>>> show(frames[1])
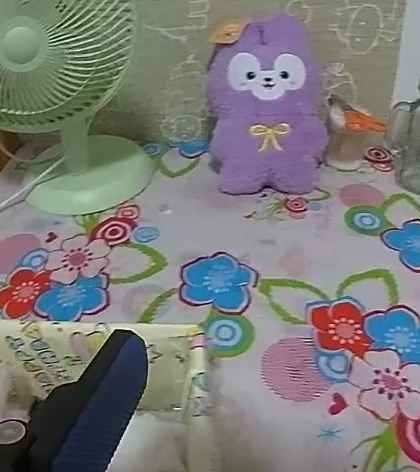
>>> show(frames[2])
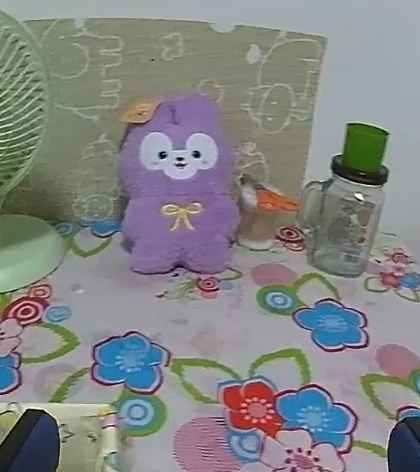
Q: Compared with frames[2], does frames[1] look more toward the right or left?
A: left
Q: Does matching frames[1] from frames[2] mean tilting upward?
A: no
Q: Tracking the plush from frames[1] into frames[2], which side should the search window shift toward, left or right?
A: left
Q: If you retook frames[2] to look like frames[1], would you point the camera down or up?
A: down
